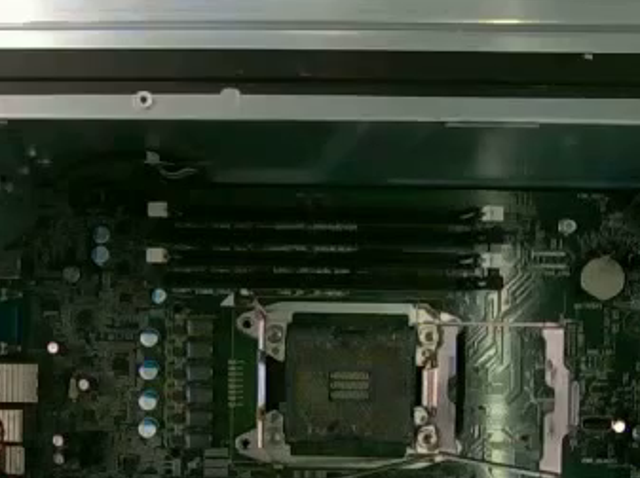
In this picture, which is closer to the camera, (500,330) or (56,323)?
(56,323)

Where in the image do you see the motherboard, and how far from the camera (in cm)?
[75,370], 33.3 cm

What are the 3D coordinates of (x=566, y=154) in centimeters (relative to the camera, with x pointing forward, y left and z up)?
(29.9, -9.0, 3.0)

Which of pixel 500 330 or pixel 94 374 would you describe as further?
pixel 500 330

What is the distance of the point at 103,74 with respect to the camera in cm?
19.8

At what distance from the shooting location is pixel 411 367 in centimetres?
34.9

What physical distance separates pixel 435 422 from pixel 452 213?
0.095m

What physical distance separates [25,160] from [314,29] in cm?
17.2

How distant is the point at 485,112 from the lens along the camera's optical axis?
21.1 centimetres

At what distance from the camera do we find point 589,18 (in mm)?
405

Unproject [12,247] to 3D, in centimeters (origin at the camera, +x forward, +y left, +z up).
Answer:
(31.3, 13.3, -0.3)

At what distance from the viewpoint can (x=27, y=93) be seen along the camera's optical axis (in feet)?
0.643

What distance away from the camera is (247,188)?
0.351 metres

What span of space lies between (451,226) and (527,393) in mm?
85

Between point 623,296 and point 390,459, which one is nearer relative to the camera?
point 390,459

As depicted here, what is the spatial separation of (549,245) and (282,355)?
0.438 ft

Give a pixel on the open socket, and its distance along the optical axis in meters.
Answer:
[342, 386], 0.346 meters

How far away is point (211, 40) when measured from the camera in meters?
0.380

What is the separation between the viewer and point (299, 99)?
205mm
